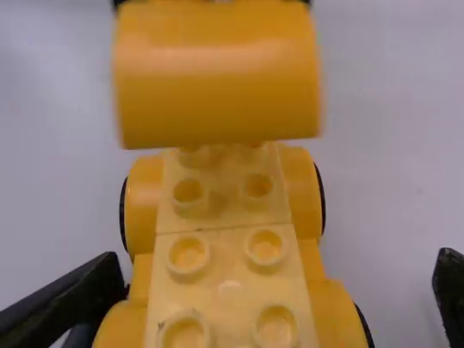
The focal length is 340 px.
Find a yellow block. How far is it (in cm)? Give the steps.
Position in the image: (217, 67)
Edges: (113, 60), (317, 50)
Size in the image = sqrt((317 - 113)**2 + (60 - 50)**2) = 204 px
True size ~ 3.0 cm
Depth = focal length * true size / size in the image = 340 * 3.0 / 204 = 5.0 cm
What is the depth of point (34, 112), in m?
0.163
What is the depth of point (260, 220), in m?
0.075
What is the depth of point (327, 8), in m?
0.273
